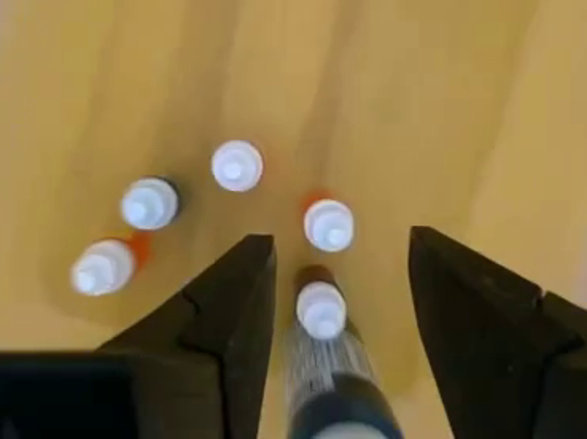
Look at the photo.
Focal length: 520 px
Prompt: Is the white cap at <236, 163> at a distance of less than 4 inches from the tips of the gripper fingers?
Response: yes

